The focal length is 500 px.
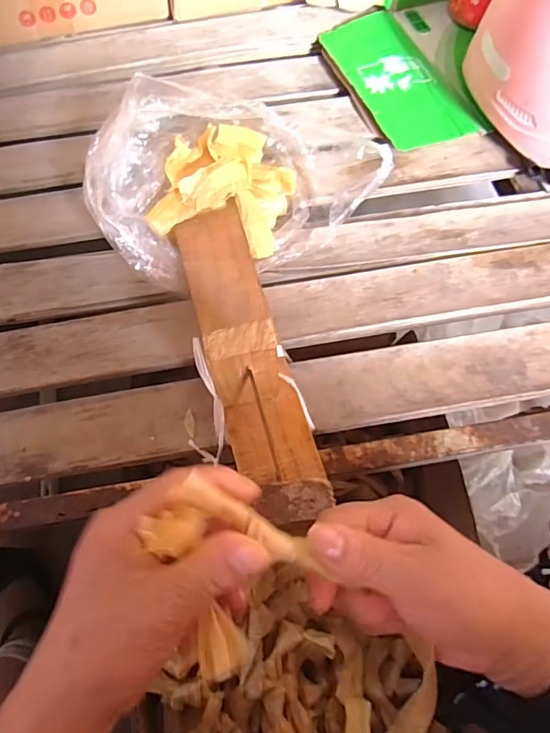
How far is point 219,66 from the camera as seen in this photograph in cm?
55.3

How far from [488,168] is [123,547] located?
49.3 centimetres

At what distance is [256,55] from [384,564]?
0.560 meters

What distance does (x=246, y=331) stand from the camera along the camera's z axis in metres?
0.292

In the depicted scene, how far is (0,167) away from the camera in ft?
1.555

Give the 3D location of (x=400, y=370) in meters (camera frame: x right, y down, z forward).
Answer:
(0.101, 0.001, 0.425)

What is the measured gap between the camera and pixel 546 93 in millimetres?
454

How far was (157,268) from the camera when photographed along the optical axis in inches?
16.22

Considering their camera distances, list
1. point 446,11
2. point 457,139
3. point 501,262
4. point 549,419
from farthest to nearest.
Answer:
point 446,11 → point 457,139 → point 501,262 → point 549,419

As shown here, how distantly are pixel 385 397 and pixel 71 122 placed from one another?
0.434m

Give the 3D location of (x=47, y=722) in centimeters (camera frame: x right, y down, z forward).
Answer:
(-9.7, 14.9, 21.8)

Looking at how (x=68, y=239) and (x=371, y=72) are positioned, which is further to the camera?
(x=371, y=72)

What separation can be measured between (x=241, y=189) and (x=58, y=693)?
37.8cm

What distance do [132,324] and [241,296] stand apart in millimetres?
100

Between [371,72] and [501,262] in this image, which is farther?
[371,72]

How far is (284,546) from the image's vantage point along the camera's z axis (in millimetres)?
255

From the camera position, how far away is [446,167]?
50.4 cm

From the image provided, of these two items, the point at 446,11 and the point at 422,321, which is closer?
the point at 422,321

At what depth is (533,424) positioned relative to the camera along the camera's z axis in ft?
1.377

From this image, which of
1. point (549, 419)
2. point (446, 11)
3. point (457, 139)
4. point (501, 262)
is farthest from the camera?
point (446, 11)

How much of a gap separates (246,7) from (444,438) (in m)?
0.537

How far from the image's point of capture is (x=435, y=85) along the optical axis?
53.0 centimetres

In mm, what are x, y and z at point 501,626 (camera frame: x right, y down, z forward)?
(103, 118, 259)
